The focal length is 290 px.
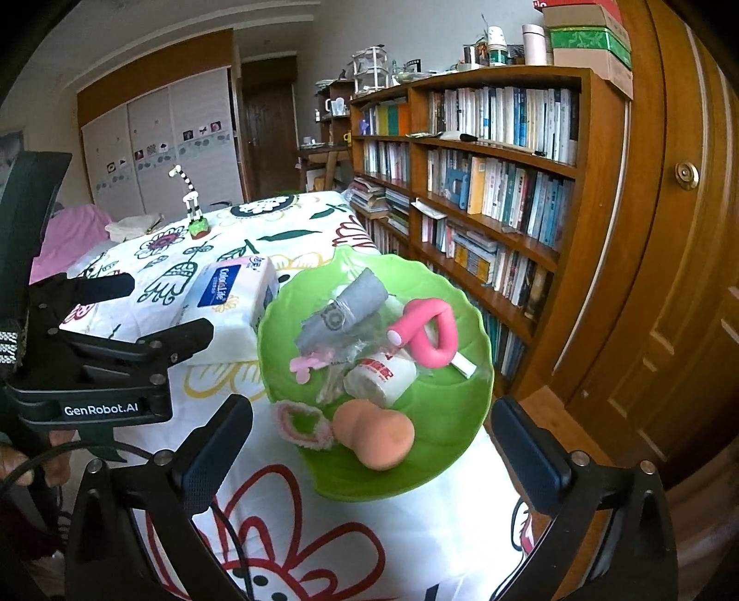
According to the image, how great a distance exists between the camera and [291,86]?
3.899 metres

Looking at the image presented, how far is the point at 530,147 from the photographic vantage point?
62.5cm

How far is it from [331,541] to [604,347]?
0.959 metres

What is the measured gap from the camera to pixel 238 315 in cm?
22.1

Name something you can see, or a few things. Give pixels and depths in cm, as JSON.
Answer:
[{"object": "peach gourd-shaped sponge", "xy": [373, 435], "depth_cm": 14.8}, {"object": "green leaf-shaped plastic plate", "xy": [467, 416], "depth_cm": 16.9}]

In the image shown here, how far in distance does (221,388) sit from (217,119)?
3.833 meters

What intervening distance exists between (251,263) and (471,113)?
94.2 centimetres

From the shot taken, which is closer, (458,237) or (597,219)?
(597,219)

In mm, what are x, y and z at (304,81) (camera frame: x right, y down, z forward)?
(-1059, -3718, 3352)

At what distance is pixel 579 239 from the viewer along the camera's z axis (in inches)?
21.23

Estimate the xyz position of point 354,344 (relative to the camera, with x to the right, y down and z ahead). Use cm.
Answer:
(-1.2, 2.2, 20.3)

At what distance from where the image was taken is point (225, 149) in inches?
111.17

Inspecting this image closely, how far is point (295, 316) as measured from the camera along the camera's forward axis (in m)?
0.255

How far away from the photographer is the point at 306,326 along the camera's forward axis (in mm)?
206

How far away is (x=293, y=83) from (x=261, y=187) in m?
2.411

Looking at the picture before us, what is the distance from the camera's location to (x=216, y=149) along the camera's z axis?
2.771m

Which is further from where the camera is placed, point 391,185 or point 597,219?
point 391,185
